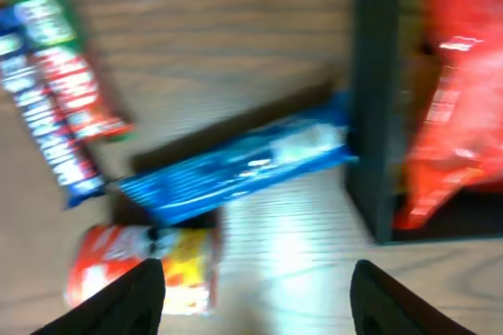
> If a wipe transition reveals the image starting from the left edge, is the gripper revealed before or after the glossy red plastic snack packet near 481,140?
Before
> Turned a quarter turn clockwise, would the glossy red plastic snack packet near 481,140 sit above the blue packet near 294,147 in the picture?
No
